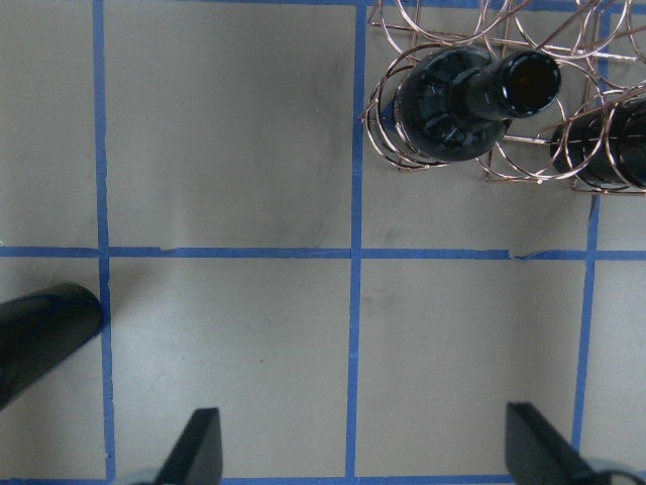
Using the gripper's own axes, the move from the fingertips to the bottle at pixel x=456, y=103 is 2.4 inches right, 5.0 inches up and 4.3 inches forward.
